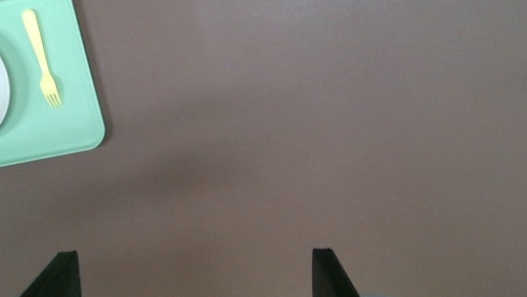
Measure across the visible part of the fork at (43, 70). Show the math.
Real span ~ 15.7 cm
Endpoints: (25, 9), (54, 107)
Apparent span = sqrt((54 - 25)**2 + (107 - 9)**2) = 102 px
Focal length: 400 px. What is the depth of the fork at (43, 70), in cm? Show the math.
Depth = focal length * real span / apparent span = 400 * 15.7 / 102 = 61.6 cm
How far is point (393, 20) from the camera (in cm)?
58.7
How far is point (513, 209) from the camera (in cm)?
62.7
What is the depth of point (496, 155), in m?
0.61
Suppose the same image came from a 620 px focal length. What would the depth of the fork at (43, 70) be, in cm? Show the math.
Depth = focal length * real span / apparent span = 620 * 15.7 / 102 = 95.4 cm
